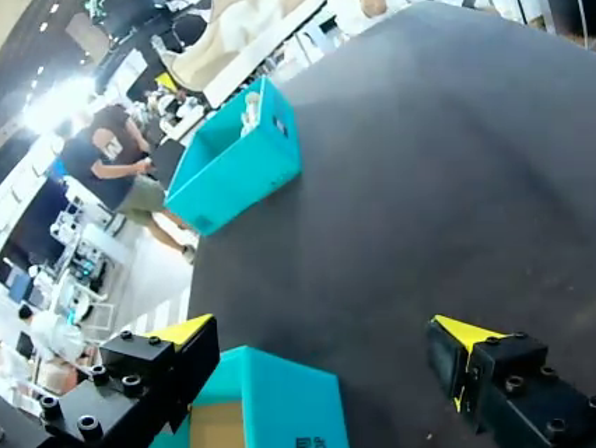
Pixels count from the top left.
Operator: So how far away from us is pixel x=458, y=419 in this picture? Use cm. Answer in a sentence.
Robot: Along the camera's viewing axis, pixel x=458, y=419 is 20.4 cm out.
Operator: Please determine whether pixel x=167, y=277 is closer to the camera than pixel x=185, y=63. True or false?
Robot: false
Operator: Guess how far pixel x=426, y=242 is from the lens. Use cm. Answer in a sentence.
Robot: From the lens, pixel x=426, y=242 is about 34.0 cm away.
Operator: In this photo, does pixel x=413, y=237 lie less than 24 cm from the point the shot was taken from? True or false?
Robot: false
